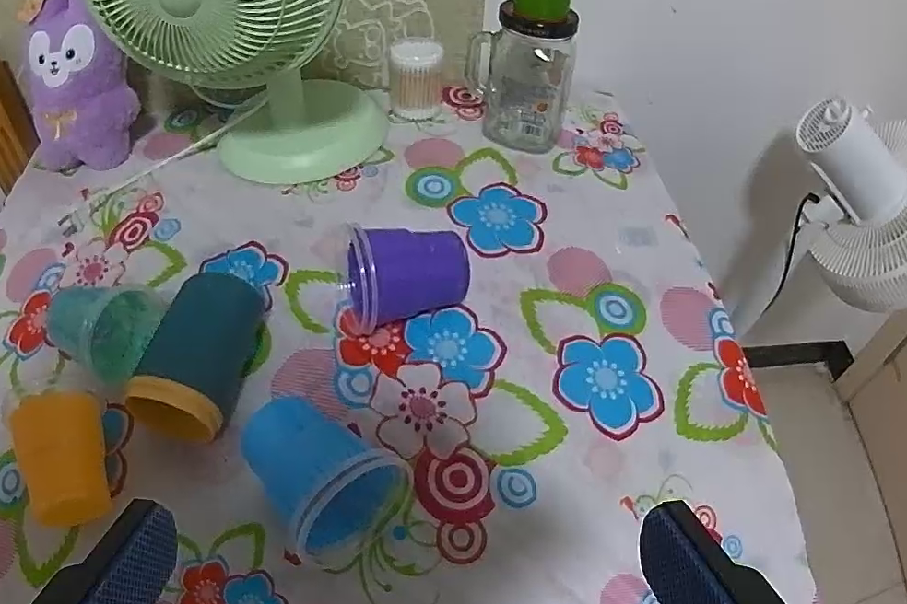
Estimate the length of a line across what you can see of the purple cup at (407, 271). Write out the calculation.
Real size ≈ 5.9 cm
Edges: (405, 317), (410, 230)
Size in pixels = sqrt((410 - 405)^2 + (317 - 230)^2) = 87 px
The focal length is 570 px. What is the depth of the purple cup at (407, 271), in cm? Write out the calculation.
Distance = focal length * real size / size in pixels = 570 * 5.9 / 87 = 38.7 cm
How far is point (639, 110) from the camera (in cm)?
64.6
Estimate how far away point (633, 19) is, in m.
0.541
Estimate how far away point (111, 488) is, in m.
0.337
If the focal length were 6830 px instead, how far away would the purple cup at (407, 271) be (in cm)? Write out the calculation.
Distance = focal length * real size / size in pixels = 6830 * 5.9 / 87 = 463.2 cm
